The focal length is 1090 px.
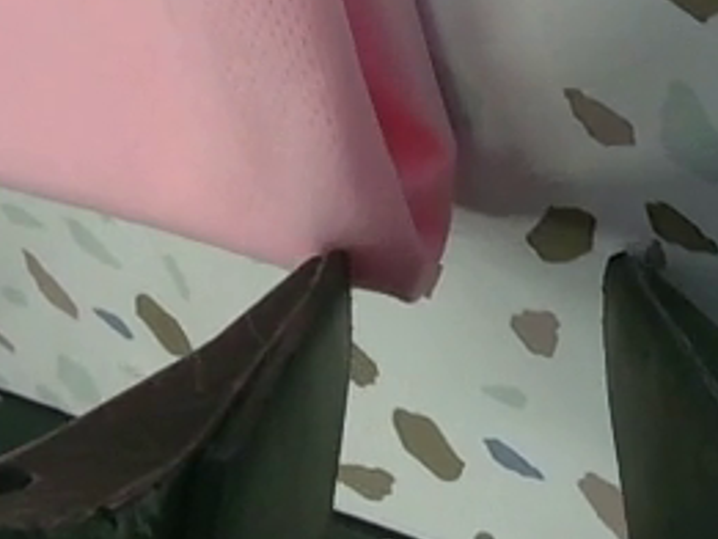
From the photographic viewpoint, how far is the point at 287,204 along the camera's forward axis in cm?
15.1

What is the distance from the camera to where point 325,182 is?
143 millimetres

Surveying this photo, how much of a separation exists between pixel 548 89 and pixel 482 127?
0.014 metres

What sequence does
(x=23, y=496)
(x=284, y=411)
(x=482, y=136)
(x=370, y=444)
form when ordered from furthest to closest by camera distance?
(x=370, y=444) > (x=482, y=136) > (x=284, y=411) > (x=23, y=496)

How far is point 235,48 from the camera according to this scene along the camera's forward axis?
137 mm

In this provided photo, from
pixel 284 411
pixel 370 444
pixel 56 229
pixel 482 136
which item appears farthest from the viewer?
pixel 56 229

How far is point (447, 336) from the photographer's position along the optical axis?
18.4 centimetres

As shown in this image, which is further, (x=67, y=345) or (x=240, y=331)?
(x=67, y=345)

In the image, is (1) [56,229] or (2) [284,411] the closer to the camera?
(2) [284,411]

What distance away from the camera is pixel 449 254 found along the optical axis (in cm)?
16.8

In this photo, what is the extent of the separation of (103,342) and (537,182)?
0.159 m

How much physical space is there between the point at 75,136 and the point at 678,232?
0.314 ft

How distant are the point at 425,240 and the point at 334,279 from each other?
0.017 meters

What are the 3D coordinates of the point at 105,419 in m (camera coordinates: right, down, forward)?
(-0.020, 0.012, 0.093)

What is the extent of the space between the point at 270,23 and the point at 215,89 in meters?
0.017

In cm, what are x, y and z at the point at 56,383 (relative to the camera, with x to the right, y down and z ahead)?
(-8.3, 3.1, 31.7)

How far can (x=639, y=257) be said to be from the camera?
14.1 centimetres

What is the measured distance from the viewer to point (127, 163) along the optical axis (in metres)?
0.171

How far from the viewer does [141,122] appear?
16.0 cm

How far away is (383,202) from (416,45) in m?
0.021

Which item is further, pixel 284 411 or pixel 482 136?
pixel 482 136

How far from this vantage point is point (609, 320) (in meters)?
0.143

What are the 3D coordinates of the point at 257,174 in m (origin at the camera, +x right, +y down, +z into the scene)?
(-0.014, -0.013, 0.151)
